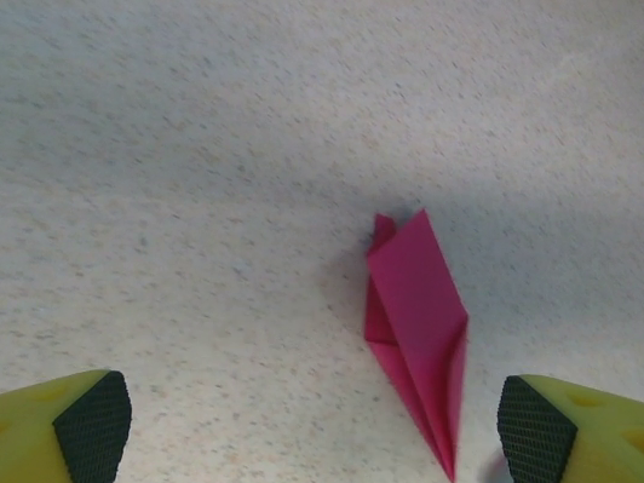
**Looking at this photo, what's the depth of the surface at (547, 440) in millimetres? Answer in JSON.**
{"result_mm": 78}

**Between the surface at (570, 285) and the surface at (348, 294), which is nearer the lens? Answer in JSON.**
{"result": "surface at (348, 294)"}

**Depth check: which is nearer the camera, the surface at (603, 364) or the paper plane seen at (417, 320)? Answer in JSON.**
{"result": "paper plane seen at (417, 320)"}

